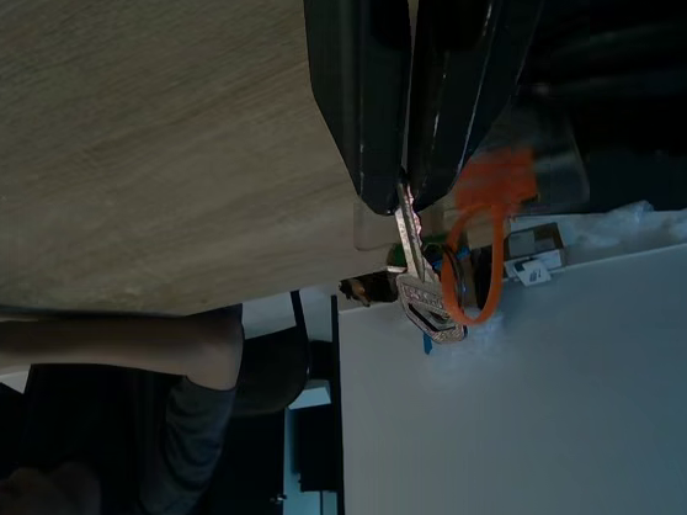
How much distance separates the camera from the key at (417, 280)? (in centimetres)
about 11.1 centimetres
Which of these two is further from the camera: the surface at (192, 126), the surface at (161, 303)?
the surface at (161, 303)
Tell me the distance from the camera to the surface at (172, 271). (in centimetres)
about 49.1 centimetres
Can you tell how much farther the camera is from the surface at (211, 455) than from the surface at (262, 195)? (in centimetres)
about 35.4 centimetres
Estimate how far from the lens the surface at (467, 118) is. (in centimetres)
about 7.5 centimetres
